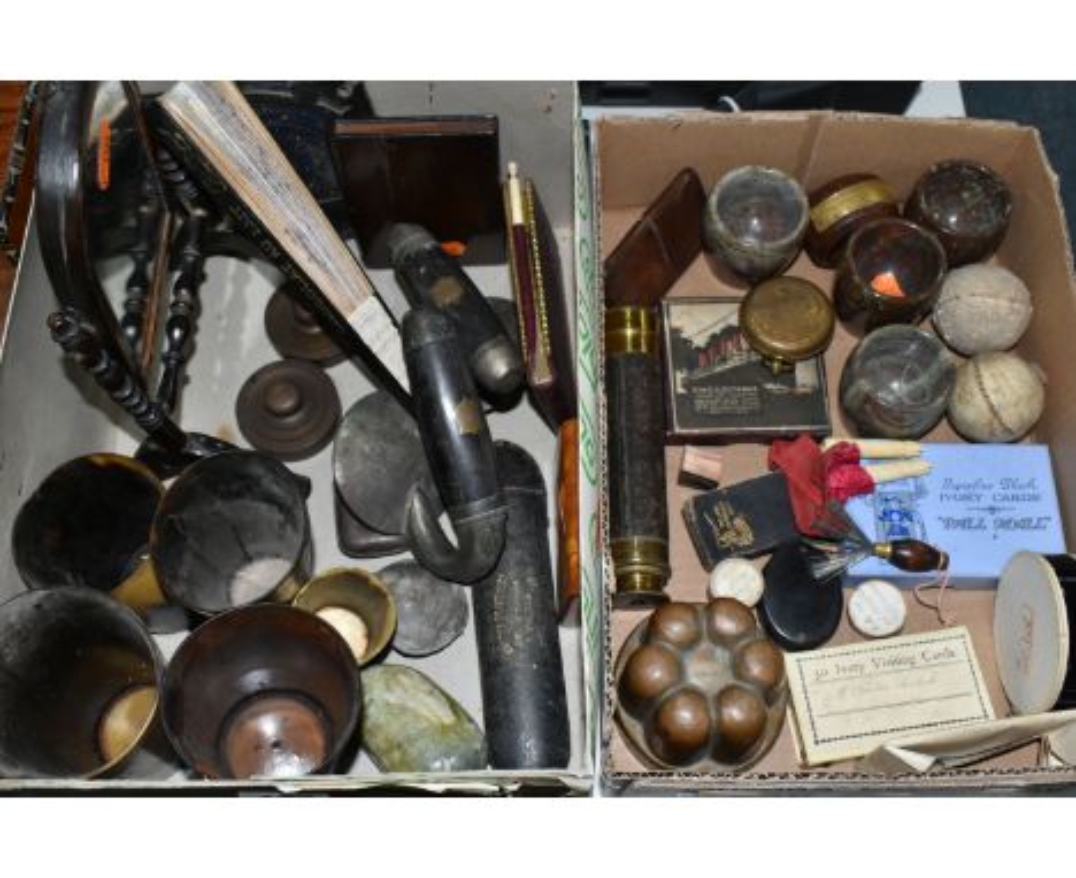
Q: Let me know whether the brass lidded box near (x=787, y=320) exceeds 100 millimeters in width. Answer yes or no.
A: No
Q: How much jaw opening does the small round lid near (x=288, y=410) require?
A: 53 millimeters
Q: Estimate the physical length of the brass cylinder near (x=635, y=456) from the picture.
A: 145 millimeters
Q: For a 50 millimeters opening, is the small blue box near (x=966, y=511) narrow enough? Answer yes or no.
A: No
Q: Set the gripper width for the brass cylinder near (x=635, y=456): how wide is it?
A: 27 millimeters
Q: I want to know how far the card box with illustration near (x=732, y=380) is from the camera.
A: 855 millimeters
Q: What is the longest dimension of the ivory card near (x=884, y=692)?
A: 89 millimeters
